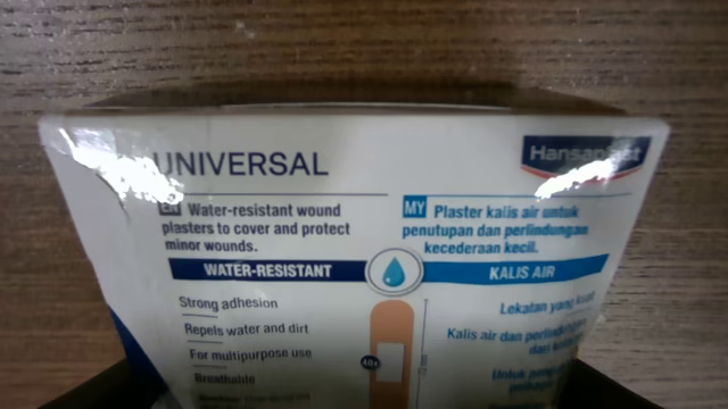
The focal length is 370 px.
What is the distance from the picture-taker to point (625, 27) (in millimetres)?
77

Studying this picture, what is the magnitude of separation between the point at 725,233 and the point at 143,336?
0.137m

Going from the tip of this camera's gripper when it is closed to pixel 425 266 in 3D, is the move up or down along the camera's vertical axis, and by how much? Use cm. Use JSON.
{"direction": "up", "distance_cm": 2.5}

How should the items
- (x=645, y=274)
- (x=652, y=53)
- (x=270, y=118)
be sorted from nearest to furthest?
(x=270, y=118)
(x=652, y=53)
(x=645, y=274)

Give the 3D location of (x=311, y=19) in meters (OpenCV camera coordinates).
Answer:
(-0.010, -0.038, 0.076)

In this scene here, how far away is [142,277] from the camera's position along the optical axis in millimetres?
58

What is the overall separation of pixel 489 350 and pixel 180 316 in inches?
2.02

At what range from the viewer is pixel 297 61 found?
7.9 centimetres

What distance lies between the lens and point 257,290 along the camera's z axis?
5.8cm

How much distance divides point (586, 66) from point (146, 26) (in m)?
0.094

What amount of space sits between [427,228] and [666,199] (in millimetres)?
77

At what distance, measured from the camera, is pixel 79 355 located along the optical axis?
0.363 ft

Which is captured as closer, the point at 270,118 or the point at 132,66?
the point at 270,118

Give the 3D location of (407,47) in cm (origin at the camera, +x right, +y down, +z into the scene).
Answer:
(1.0, -3.3, 7.8)

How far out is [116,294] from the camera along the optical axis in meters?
0.060

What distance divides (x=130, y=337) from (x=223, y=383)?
18 mm

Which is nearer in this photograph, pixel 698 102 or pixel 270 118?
pixel 270 118

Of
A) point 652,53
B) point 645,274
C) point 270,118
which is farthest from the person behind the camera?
point 645,274

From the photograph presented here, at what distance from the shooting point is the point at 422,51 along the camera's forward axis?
0.078 m

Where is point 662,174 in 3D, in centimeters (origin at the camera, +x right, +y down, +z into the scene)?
(7.4, -0.7, 8.9)

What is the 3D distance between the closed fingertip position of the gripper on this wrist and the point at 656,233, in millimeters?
82

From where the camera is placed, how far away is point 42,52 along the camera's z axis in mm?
78

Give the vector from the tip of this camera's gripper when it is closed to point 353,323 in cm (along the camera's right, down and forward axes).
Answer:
(-0.1, -1.5, -3.5)

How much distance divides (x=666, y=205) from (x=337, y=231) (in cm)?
8.9

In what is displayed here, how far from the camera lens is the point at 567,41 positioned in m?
0.078

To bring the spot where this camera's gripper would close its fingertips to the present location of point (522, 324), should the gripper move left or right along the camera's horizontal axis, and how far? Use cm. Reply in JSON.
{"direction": "right", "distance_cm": 2.7}
